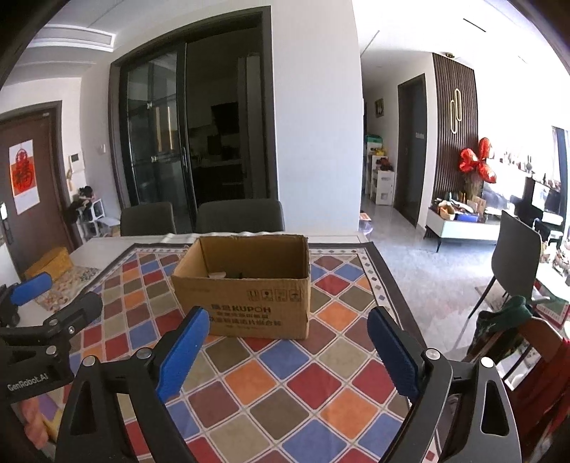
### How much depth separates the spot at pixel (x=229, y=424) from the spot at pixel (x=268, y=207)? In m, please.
about 0.6 m

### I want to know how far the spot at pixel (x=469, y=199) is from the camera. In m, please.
about 1.9 m

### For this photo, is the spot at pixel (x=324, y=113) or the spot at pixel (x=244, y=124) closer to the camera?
the spot at pixel (x=324, y=113)

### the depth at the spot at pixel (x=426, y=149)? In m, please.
about 2.3 m

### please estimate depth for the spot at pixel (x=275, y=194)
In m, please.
about 1.5 m

